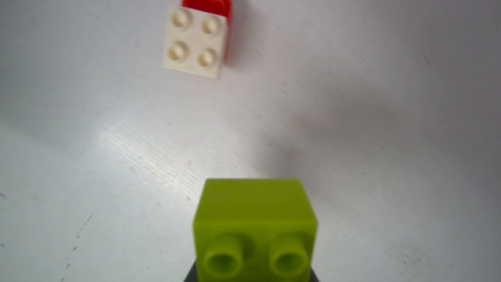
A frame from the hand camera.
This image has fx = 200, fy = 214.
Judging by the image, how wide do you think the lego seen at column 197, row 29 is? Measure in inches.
About 1.3 in.
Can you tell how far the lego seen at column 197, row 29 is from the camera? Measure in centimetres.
About 10.7 cm.
